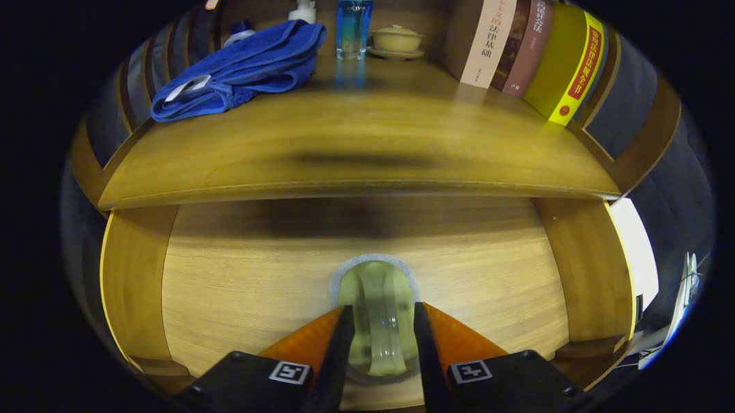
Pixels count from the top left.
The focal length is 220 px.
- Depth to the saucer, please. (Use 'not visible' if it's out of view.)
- 0.25 m
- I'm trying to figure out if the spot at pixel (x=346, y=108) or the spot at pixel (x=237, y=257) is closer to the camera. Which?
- the spot at pixel (x=346, y=108)
